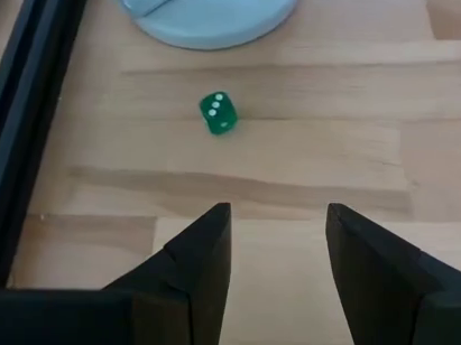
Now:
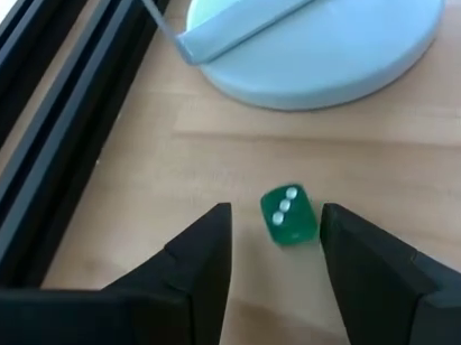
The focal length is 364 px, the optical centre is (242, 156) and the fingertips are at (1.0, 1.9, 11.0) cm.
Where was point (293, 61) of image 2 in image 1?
[207, 13]
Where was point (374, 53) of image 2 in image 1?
[262, 6]
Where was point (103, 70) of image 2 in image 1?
[56, 24]
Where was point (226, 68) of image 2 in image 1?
[159, 21]
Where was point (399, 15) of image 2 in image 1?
out of view
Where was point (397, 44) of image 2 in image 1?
[276, 0]
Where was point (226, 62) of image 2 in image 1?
[158, 15]
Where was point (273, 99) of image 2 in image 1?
[195, 42]
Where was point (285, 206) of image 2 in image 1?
[216, 105]
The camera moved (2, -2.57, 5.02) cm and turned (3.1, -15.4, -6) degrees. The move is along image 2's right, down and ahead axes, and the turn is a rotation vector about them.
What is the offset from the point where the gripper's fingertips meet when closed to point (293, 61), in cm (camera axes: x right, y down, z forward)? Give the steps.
Match in image 1: (207, 13)
Lens distortion: small
Without the rotation = (207, 13) rotated by (-3.1, 15.4, 6) degrees = (319, 36)
Parallax in x = 319 - 293 = 26 px
Pixels from centre = 319 - 242 = 77 px
Depth = (focal length · move right - pixels from centre · move ahead) / parallax = (364 · 2 - 77 · 5.02) / 26 = (728 - 386.54) / 26 = 341.46 / 26 = 13.1 cm
Right of the camera = (x - centre x) · depth / focal length = (293 - 242) · 13.1 / 364 = 1.8 cm
Down from the camera = (y - centre y) · depth / focal length = (61 - 156) · 13.1 / 364 = -3.4 cm
Offset = (right, down, depth) - fingertips = (1.8, -3.4, 13.1) - (1.0, 1.9, 11.0) = (0.8, -5.3, 2.1) cm
Between the fingers? no
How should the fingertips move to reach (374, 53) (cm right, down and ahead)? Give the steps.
Match in image 1: (262, 6)
Lens distortion: small
Without the rotation = (262, 6) rotated by (-3.1, 15.4, 6) degrees = (378, 29)
Parallax in y = 29 - 53 = -24 px
Pixels from centre = 29 - 156 = -127 px
Depth = (focal length · move down - pixels from centre · move ahead) / parallax = (364 · (-2.57) - (-127) · 5.02) / (-24) = (-935.48 - (-637.54)) / (-24) = -297.94 / (-24) = 12.4 cm
Right of the camera = (x - centre x) · depth / focal length = (374 - 242) · 12.4 / 364 = 4.5 cm
Down from the camera = (y - centre y) · depth / focal length = (53 - 156) · 12.4 / 364 = -3.5 cm
Offset = (right, down, depth) - fingertips = (4.5, -3.5, 12.4) - (1.0, 1.9, 11.0) = (3.5, -5.4, 1.4) cm
Between the fingers? no
